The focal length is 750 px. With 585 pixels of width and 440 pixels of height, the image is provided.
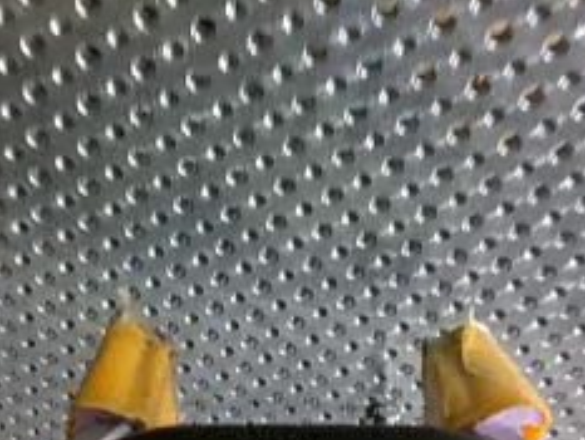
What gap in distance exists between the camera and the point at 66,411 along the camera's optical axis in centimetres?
42.4

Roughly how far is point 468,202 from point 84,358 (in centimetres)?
21.3

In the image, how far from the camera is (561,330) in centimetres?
35.6

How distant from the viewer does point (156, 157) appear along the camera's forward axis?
1.001 feet

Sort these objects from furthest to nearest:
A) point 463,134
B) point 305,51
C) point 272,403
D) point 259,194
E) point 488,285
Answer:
point 272,403, point 488,285, point 259,194, point 463,134, point 305,51

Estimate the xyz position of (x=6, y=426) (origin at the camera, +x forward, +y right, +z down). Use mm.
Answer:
(438, -167, 120)

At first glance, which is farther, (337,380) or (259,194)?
(337,380)

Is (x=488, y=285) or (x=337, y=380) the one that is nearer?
(x=488, y=285)

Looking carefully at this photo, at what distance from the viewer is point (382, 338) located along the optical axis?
1.211 feet

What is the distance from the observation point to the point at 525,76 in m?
0.272

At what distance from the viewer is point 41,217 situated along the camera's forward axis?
0.331 meters

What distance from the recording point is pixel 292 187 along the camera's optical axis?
0.312 meters

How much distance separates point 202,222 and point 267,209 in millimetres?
31

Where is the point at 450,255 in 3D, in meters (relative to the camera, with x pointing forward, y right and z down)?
(0.332, 0.070, 0.016)

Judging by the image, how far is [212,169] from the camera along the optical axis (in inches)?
12.12

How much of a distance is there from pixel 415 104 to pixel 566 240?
9.5 cm

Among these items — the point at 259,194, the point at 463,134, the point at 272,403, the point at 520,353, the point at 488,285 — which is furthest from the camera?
the point at 272,403

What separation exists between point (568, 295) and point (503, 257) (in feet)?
0.125

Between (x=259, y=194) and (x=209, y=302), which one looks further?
(x=209, y=302)

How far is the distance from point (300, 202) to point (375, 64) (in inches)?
2.78

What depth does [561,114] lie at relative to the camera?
281 mm

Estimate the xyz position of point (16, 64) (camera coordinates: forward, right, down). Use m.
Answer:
(0.285, -0.104, -0.058)

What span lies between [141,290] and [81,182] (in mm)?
65
